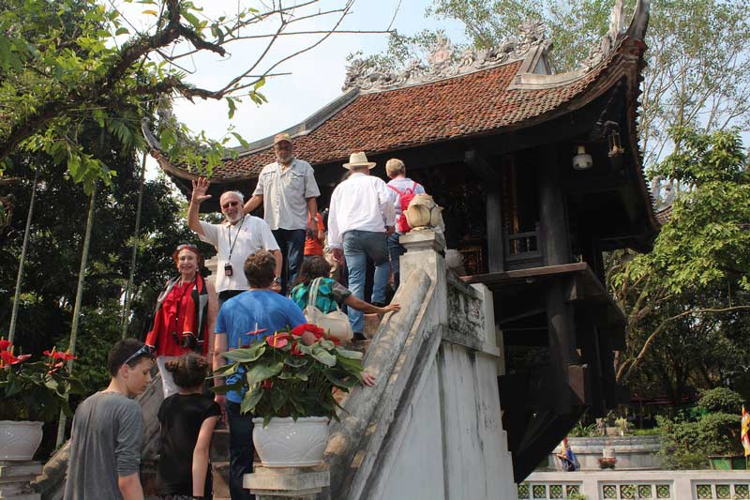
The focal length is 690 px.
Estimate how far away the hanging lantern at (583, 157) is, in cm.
821.1
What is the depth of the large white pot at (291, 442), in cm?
311.1
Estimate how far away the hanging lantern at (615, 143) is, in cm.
778.9
